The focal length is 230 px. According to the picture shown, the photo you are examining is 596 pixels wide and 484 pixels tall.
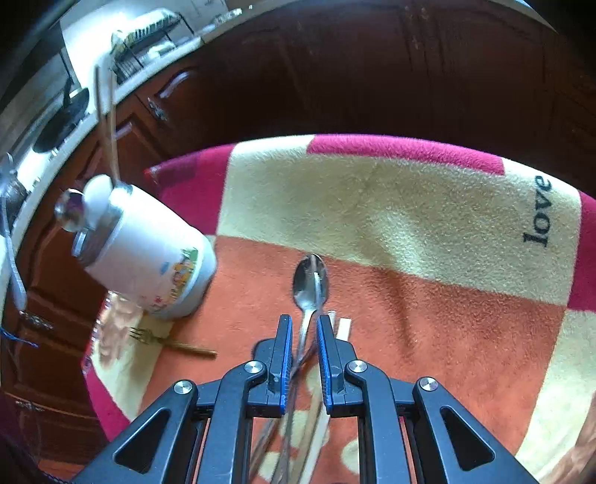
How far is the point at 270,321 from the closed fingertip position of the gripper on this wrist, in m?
0.056

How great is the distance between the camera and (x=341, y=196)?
171mm

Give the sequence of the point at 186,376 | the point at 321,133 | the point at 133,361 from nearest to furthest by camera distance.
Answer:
the point at 186,376 < the point at 133,361 < the point at 321,133

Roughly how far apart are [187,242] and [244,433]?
0.181m

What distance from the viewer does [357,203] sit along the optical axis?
16.6 centimetres

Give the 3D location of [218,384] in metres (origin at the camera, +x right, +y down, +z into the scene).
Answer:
(-0.031, 0.045, 0.074)

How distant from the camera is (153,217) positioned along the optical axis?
160 millimetres

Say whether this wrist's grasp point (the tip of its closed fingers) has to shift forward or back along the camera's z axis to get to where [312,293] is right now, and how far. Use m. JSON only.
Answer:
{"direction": "forward", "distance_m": 0.040}

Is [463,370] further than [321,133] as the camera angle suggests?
No

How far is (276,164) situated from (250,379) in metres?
0.180

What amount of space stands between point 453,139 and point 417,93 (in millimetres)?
217

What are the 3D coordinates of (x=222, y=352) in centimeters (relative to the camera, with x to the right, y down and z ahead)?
(-6.7, 7.6, 18.0)

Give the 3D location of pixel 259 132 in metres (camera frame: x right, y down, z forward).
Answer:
(-0.206, -0.665, 1.013)

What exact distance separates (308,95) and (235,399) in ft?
3.191

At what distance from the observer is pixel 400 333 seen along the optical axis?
0.137 m

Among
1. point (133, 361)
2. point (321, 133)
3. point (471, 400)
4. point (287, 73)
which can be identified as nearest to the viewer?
point (471, 400)

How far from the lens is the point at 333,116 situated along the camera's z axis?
789 mm

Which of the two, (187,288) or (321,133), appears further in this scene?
(321,133)

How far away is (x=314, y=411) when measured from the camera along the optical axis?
0.132 metres

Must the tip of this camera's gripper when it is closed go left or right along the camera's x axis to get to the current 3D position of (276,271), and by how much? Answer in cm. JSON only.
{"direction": "left", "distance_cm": 2.2}

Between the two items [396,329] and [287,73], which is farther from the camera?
[287,73]

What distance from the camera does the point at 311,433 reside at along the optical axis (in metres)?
0.124

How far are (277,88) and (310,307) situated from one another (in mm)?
942

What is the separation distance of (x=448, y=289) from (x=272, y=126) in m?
1.091

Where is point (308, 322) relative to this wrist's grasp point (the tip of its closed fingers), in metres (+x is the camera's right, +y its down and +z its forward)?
(0.005, 0.006, 0.037)

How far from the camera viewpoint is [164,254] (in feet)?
0.554

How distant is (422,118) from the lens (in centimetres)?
61.2
